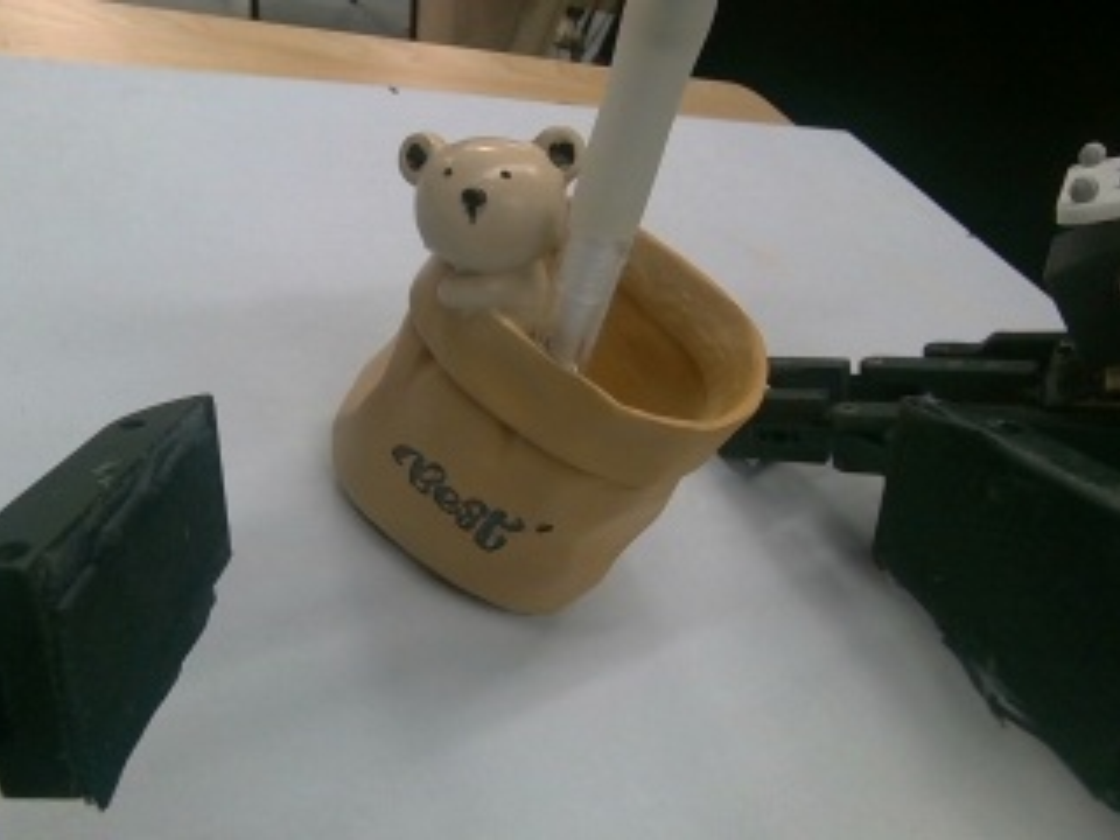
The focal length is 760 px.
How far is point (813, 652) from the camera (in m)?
0.221
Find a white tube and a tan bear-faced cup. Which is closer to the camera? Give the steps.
White tube: pixel (635, 85), depth ~ 10.5 cm
Tan bear-faced cup: pixel (516, 460), depth ~ 15.6 cm
Compare the depths: 10.5 < 15.6
Closer: white tube
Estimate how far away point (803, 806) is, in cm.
18.7
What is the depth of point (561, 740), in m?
0.177
